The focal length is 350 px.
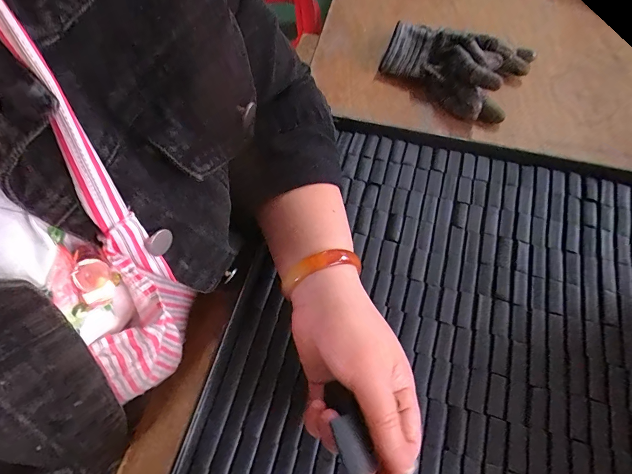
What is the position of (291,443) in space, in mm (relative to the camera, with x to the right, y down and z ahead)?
(-19, 160, 275)

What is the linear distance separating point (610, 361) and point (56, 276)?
15.63 inches

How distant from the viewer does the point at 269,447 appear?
27.5cm

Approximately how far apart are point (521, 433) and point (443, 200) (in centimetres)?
21.0

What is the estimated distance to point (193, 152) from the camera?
0.20 metres

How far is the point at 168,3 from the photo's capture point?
0.566 ft

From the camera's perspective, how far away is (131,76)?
0.18 metres

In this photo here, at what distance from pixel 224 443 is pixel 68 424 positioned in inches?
4.79

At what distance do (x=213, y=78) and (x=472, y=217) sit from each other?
0.891ft

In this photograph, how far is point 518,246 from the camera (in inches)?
13.36

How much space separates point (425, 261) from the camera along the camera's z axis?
0.33m

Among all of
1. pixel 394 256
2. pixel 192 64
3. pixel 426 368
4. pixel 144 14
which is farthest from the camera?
pixel 394 256

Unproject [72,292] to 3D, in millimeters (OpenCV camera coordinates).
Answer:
(-116, 27, 170)

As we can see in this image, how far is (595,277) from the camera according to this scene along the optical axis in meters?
0.31

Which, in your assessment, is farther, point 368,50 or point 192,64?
point 368,50

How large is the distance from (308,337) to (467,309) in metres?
0.15

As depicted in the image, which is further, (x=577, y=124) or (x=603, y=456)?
(x=577, y=124)

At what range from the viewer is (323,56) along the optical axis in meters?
0.47

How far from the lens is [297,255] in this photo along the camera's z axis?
0.26 meters

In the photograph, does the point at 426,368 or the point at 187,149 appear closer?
the point at 187,149

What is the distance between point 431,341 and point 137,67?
284 mm

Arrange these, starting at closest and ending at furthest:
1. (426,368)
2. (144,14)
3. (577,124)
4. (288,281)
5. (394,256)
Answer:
(144,14), (288,281), (426,368), (394,256), (577,124)

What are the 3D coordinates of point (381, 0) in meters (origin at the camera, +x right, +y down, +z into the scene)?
(0.098, -0.353, 0.530)
